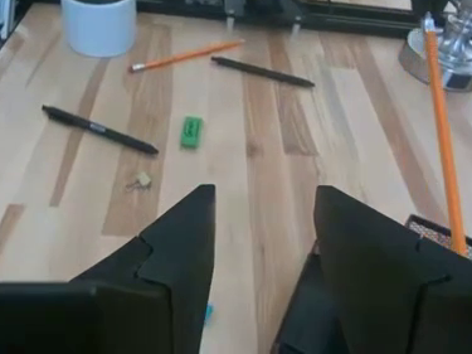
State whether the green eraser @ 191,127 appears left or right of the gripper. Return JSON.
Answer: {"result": "left"}
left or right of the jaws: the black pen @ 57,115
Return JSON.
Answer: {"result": "left"}
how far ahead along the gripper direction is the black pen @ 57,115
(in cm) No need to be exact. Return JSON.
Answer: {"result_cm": 33}
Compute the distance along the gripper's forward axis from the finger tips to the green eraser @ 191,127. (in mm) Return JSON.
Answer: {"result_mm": 340}
